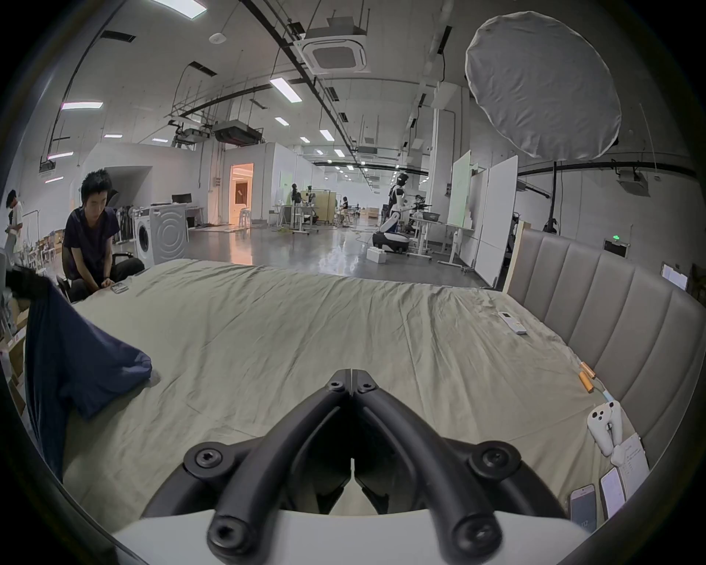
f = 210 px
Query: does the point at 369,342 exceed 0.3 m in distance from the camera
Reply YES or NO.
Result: YES
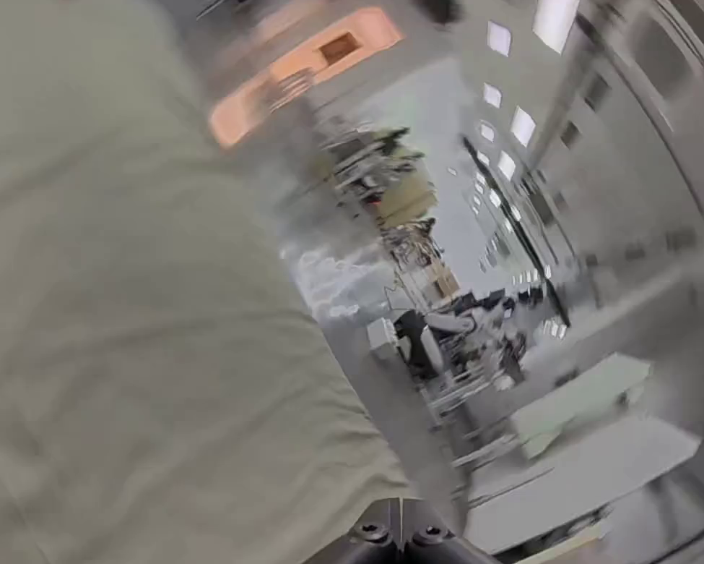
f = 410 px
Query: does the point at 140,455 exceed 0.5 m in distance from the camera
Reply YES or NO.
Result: NO
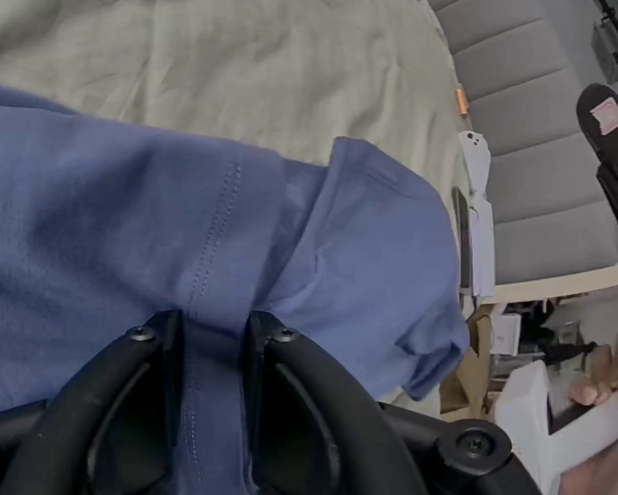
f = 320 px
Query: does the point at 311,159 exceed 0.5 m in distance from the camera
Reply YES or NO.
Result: NO
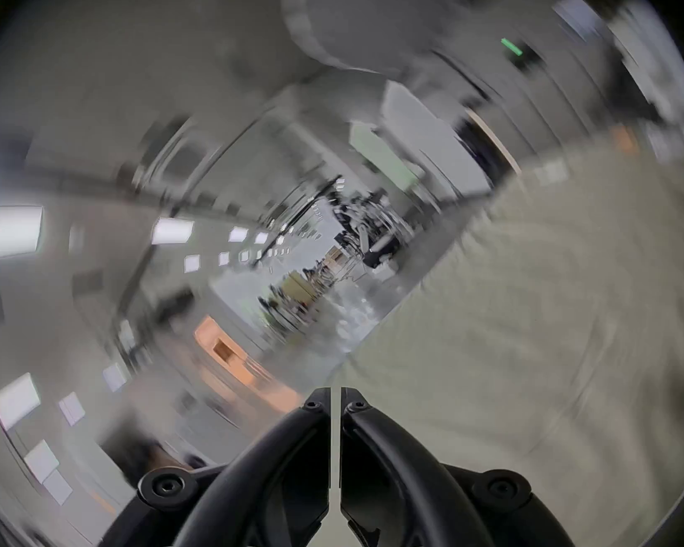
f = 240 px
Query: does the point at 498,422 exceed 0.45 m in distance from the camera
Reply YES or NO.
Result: NO
